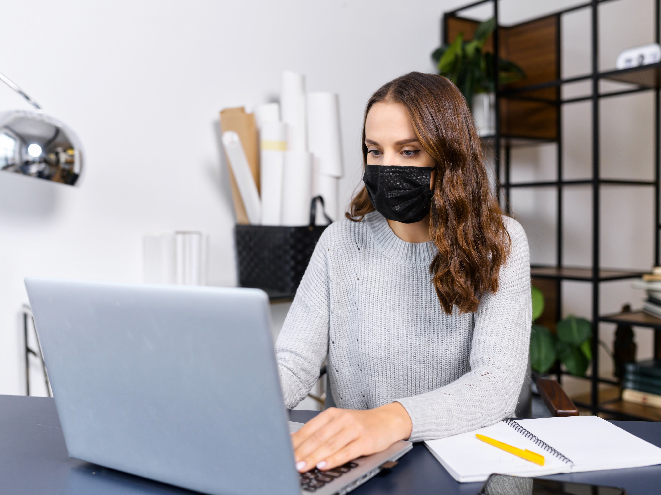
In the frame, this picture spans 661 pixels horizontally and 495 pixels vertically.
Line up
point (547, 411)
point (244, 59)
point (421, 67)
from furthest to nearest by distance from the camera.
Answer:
1. point (421, 67)
2. point (244, 59)
3. point (547, 411)

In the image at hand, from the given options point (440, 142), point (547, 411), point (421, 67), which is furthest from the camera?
point (421, 67)

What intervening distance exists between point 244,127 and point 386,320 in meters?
1.05

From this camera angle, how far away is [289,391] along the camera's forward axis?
40.9 inches

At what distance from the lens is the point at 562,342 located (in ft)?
8.03

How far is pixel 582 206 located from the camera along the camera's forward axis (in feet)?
10.1

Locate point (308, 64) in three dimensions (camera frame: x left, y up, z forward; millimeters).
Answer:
(88, 722, 2320)

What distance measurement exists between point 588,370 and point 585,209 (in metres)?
0.84

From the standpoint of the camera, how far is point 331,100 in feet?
6.94

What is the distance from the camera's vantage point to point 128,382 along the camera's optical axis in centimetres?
63

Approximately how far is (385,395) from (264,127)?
1107 mm

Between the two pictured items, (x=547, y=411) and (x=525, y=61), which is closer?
(x=547, y=411)

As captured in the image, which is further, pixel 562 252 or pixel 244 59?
pixel 562 252

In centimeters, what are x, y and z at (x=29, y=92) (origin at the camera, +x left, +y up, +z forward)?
(88, 45, 173)

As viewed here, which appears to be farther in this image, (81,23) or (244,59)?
(244,59)

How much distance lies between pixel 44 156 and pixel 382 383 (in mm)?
980

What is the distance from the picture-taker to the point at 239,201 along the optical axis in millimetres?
2063

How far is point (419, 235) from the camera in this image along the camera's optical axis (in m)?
1.22

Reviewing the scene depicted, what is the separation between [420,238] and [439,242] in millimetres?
137

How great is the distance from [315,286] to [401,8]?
179 centimetres

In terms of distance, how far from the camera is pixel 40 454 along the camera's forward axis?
2.53ft

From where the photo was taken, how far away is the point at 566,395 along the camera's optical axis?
46.0 inches

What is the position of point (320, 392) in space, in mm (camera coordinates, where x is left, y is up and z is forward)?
(33, -510, 2073)
